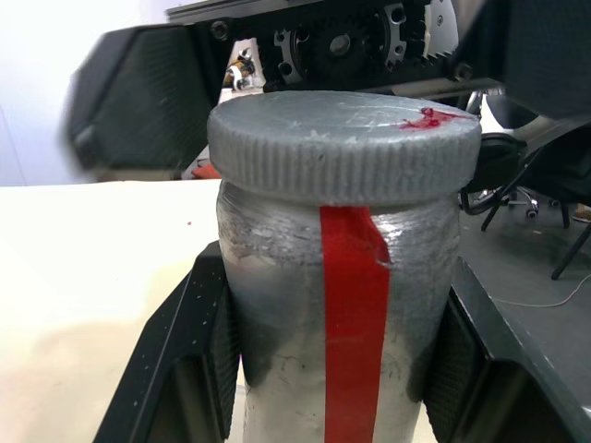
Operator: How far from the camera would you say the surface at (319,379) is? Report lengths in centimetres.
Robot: around 6.5 cm
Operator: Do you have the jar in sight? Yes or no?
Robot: yes
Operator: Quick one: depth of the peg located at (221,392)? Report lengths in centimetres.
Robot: not in frame
